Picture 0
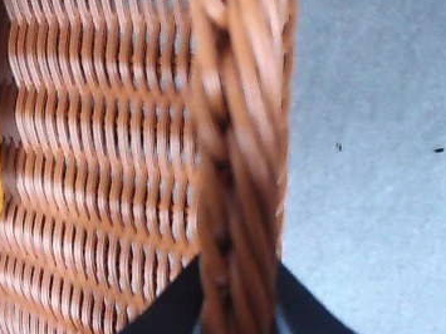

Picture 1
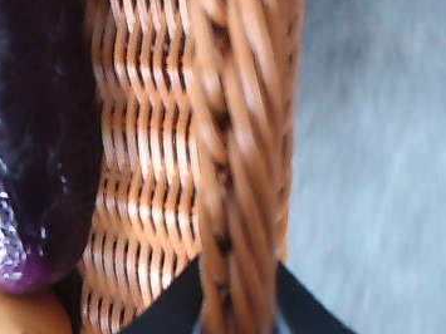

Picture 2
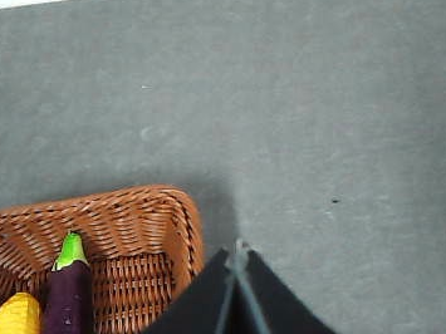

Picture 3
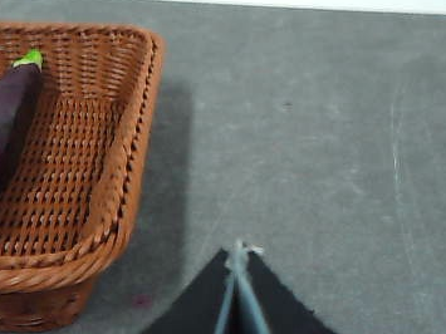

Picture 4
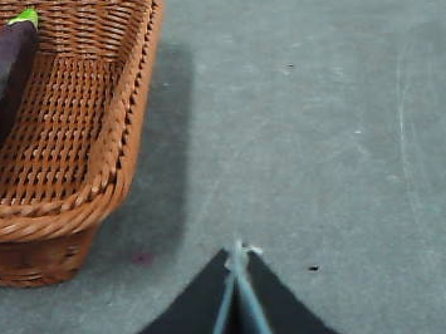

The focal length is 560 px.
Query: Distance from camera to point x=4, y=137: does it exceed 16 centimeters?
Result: yes
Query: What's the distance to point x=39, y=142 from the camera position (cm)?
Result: It's roughly 36.4 centimeters from the lens.
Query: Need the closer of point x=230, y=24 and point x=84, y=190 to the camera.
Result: The nearer one is point x=84, y=190.
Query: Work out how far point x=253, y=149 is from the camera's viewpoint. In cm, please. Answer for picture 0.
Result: It's 9.3 centimeters away.
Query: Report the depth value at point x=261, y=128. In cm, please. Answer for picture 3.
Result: Somewhere near 45.7 centimeters.
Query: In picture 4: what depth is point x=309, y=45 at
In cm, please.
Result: It's about 51.9 centimeters away.
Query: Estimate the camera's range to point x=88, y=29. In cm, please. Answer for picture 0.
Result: Maybe 18.6 centimeters.
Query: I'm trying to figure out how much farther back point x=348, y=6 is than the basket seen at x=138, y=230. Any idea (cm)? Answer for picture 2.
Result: 12.4 centimeters.
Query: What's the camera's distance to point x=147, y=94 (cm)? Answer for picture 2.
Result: Roughly 56.0 centimeters from the viewpoint.
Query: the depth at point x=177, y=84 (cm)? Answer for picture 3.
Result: Point x=177, y=84 sits about 51.5 centimeters away.
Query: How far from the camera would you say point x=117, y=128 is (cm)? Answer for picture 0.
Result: 18.6 centimeters from the camera.
